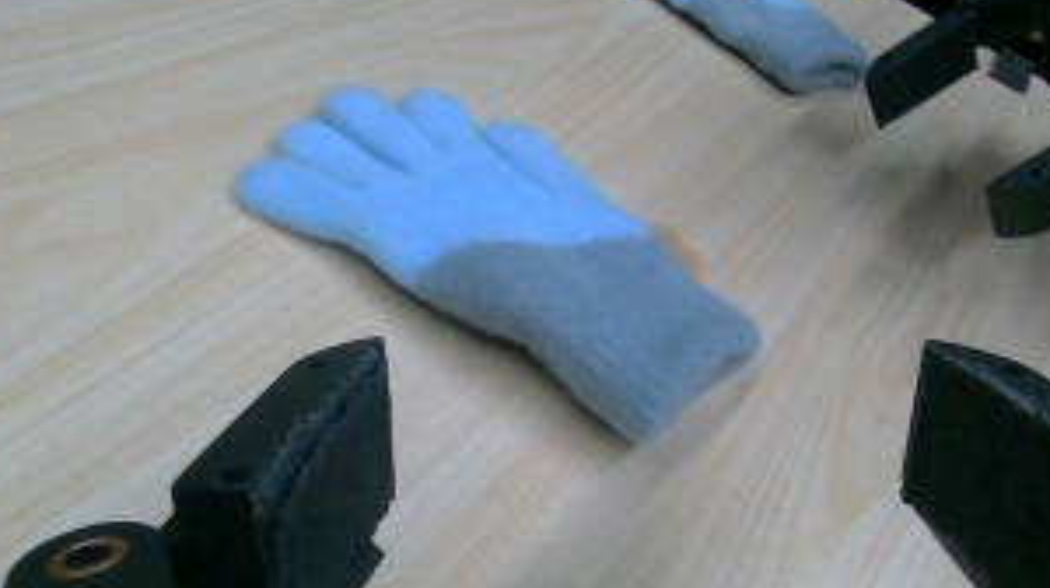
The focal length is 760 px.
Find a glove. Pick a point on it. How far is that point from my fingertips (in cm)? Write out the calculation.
Where the fingertips would meet: at (649, 390), depth ~ 11.4 cm
Glove: at (453, 197), depth ~ 19.9 cm
Forward = object depth - fingertip depth = 19.9 - 11.4 = 8.5 cm
Right of the fingertips ~ -4.4 cm
Down from the fingertips ~ -4.5 cm
Distance = sqrt(forward**2 + right**2 + down**2) = sqrt(8.5**2 + (-4.4)**2 + (-4.5)**2) = 10.6 cm
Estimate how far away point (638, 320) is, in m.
0.177
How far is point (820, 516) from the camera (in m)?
0.179
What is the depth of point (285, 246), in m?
0.186
